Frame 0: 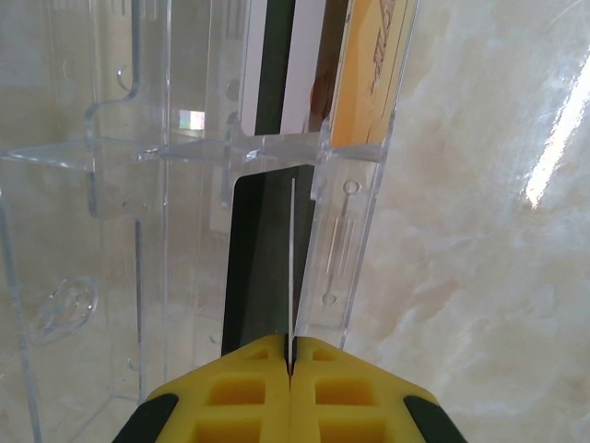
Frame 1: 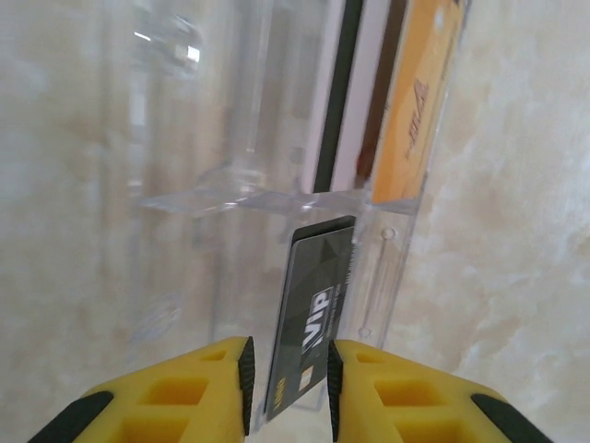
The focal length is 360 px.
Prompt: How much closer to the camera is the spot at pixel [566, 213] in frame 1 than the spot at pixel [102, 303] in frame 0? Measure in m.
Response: 0.031 metres

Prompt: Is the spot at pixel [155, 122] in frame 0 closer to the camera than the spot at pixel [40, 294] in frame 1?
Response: yep

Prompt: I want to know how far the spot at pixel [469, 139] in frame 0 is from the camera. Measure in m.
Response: 0.160 metres

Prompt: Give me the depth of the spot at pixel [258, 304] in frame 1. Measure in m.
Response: 0.226 metres

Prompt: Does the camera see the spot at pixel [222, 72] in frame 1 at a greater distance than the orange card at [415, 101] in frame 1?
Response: yep

